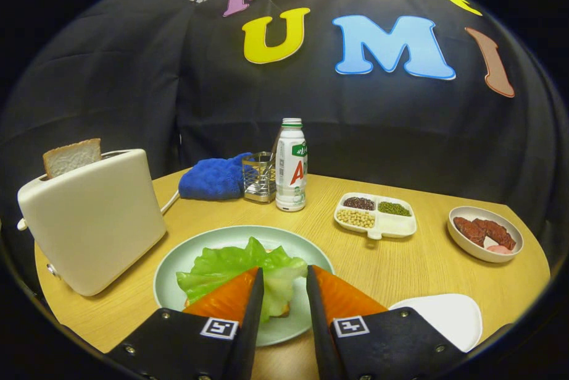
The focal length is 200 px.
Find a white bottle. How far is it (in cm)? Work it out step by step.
Location: (291, 165)
Opposite edges: (274, 165), (307, 165)
Size in pixels = 307 - 274 = 33 px
Actual size: about 6.2 cm
Distance = focal length * actual size / size in pixels = 200 * 6.2 / 33 = 37.6 cm
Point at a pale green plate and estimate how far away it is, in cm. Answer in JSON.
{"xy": [176, 261], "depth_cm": 20.2}
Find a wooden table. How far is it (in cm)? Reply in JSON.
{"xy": [417, 261], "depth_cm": 23.8}
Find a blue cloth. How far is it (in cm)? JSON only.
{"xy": [214, 178], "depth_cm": 43.2}
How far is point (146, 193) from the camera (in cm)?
23.7
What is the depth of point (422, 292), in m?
0.17
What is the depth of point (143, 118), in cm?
73.6
